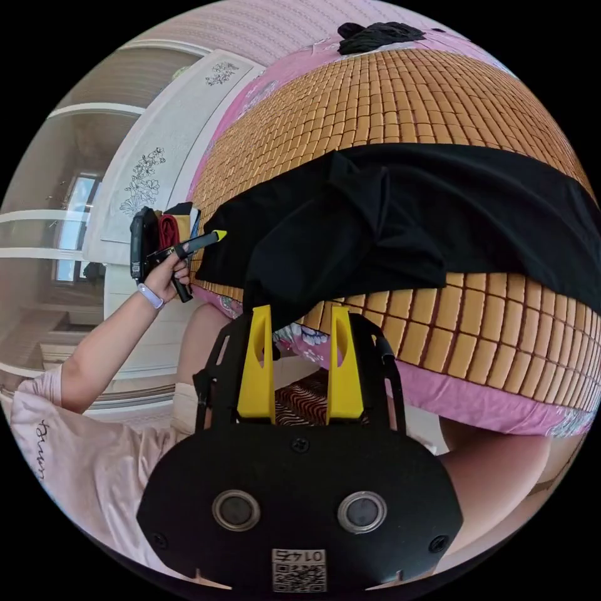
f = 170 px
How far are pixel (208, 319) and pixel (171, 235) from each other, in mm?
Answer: 333 mm.
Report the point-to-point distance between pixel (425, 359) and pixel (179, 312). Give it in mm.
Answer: 1414 mm.
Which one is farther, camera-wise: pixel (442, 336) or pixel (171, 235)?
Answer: Pixel (171, 235).
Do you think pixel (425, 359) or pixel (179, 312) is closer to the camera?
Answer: Pixel (425, 359).
